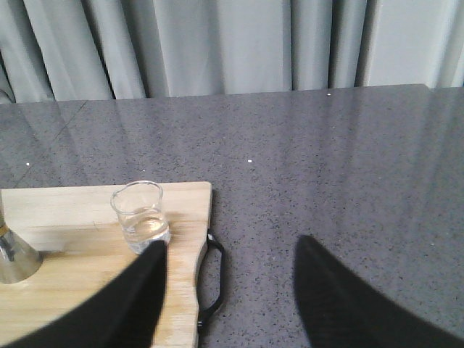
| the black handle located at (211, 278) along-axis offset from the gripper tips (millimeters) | 189 |
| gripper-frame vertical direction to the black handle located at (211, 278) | down |
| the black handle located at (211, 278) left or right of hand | left |
